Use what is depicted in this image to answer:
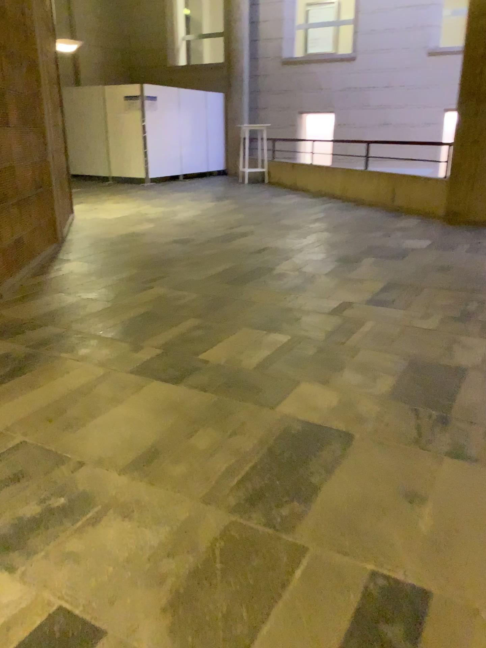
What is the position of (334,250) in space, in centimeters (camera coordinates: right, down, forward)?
(83, -59, 482)

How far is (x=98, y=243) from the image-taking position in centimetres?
499

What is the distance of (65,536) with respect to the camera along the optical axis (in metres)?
1.45

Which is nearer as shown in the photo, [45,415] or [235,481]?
[235,481]

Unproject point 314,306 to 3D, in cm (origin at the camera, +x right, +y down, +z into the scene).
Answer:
(45, -7, 335)

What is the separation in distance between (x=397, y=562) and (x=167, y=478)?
72 cm

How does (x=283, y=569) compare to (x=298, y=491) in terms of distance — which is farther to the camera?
(x=298, y=491)

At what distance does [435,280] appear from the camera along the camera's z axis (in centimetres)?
390

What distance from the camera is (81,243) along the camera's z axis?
4980 mm

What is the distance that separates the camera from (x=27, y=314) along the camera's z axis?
3.25 metres

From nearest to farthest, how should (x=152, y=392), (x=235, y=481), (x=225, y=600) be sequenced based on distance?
1. (x=225, y=600)
2. (x=235, y=481)
3. (x=152, y=392)

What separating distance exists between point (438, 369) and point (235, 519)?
4.45ft

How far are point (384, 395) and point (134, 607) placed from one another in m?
1.35

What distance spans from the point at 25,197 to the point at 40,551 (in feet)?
10.6

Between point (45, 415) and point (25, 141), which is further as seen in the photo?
point (25, 141)

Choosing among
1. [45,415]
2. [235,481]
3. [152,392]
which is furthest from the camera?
[152,392]

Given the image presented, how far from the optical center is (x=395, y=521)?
1.50 m

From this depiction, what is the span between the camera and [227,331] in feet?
9.64

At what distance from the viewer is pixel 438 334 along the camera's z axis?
2889 mm

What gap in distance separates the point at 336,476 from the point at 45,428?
3.54 feet

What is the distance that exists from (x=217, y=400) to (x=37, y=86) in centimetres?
303

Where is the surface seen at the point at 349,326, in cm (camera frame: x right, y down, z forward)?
(60, 5, 301)

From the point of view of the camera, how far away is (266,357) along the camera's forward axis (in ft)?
8.55
